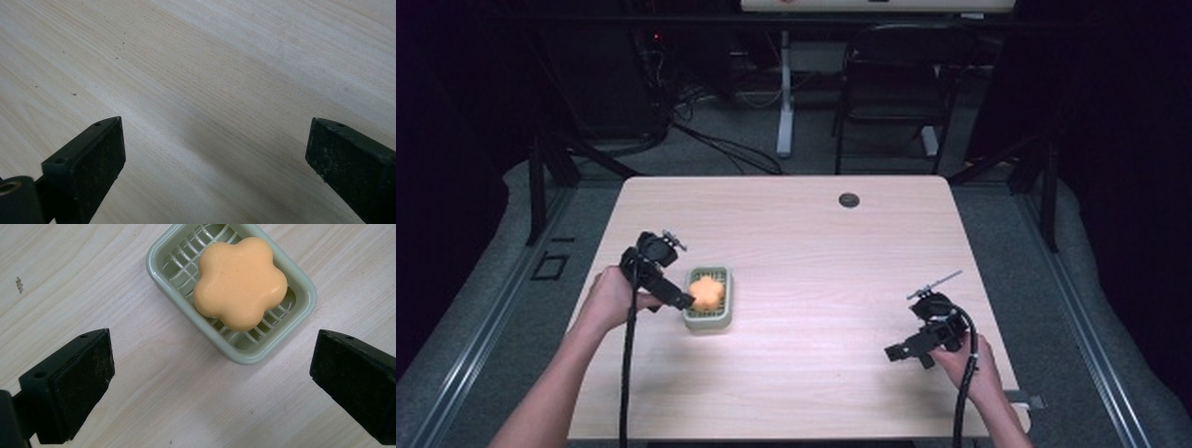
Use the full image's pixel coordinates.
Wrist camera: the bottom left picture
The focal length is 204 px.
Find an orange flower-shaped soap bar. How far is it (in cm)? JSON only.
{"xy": [240, 282], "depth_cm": 13.3}
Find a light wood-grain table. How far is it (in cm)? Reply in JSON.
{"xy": [141, 402], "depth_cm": 18.7}
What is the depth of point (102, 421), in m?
0.189
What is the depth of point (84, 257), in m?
0.190
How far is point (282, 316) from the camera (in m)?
0.164
